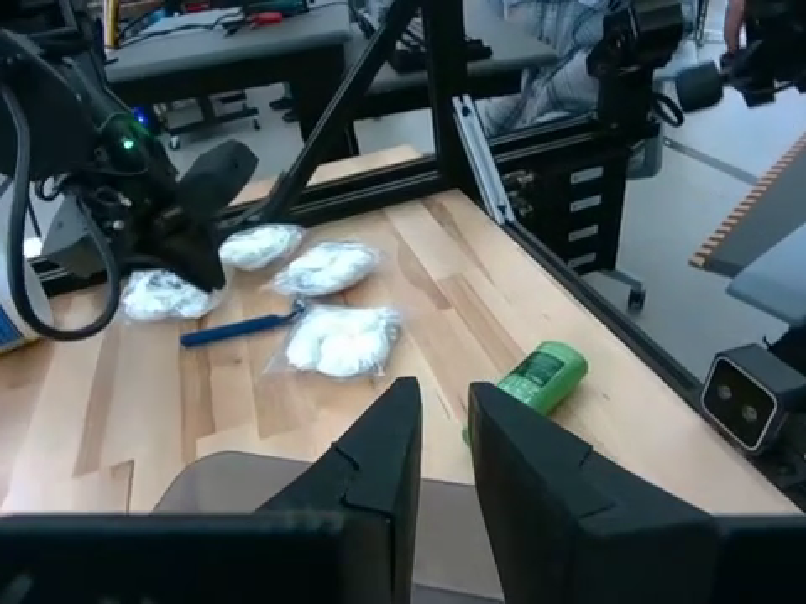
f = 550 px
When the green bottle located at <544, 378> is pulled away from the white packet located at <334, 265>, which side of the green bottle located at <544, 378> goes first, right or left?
right
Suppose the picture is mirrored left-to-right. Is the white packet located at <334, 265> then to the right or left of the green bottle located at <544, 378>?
right
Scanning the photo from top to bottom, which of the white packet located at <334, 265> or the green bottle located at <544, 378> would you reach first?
the white packet
